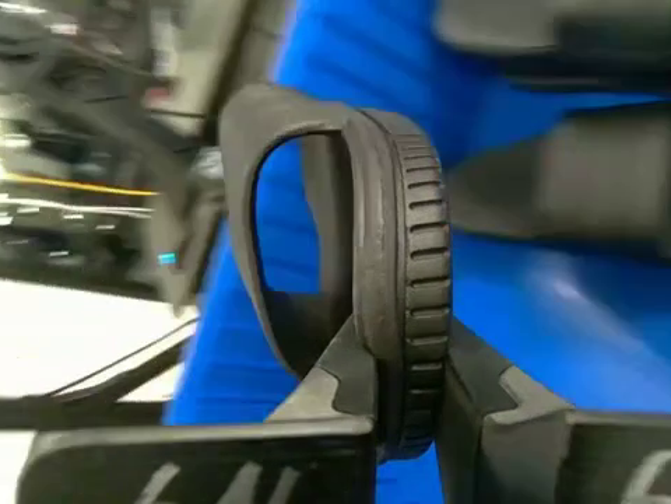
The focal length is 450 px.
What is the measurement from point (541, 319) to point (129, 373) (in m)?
0.525

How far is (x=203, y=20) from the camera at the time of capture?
38.33 inches

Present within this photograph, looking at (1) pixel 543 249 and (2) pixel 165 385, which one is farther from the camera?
(2) pixel 165 385

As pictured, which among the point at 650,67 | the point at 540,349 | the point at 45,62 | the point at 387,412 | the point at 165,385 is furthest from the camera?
the point at 165,385

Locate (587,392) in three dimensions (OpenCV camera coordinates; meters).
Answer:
(0.173, 0.096, 0.298)

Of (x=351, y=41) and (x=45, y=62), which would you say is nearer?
(x=351, y=41)

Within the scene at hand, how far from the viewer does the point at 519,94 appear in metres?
0.407

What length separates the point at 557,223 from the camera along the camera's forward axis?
0.285 metres

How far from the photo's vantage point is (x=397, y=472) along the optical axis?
0.418 m

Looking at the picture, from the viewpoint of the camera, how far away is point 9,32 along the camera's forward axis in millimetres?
480

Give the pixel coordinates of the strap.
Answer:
(249, 123)

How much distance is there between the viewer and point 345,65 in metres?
0.362

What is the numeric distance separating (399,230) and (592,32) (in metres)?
0.254

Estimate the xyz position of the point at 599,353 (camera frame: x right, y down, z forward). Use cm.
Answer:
(18.0, 6.9, 29.8)

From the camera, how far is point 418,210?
85mm

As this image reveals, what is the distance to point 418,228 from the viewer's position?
0.275ft

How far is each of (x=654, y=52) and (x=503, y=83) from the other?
0.627ft

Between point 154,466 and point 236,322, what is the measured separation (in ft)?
1.158
